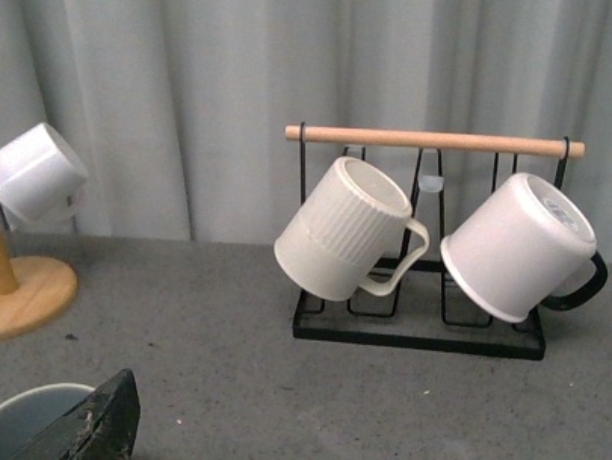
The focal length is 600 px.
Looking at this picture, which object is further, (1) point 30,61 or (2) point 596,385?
(1) point 30,61

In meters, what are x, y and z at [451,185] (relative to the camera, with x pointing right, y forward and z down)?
(0.135, 0.555, -0.041)

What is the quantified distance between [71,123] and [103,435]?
0.636 m

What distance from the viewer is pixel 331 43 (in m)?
0.590

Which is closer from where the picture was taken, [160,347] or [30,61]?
[160,347]

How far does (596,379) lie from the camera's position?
0.492 meters

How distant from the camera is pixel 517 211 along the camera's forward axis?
1.448ft

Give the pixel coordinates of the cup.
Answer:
[23, 433]

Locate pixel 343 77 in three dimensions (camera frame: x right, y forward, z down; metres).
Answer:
(0.039, 0.616, -0.154)

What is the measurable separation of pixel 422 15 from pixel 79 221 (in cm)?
45.2

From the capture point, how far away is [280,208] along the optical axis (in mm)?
667

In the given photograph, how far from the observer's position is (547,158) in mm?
515

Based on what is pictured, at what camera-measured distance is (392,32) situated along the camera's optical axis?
0.576m

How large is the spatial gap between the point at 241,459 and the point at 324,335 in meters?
0.148

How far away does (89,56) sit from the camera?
0.590m

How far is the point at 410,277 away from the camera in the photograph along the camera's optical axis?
24.56 inches

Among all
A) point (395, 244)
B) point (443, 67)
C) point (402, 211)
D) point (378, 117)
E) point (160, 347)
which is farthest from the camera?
point (378, 117)

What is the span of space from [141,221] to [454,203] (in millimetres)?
363
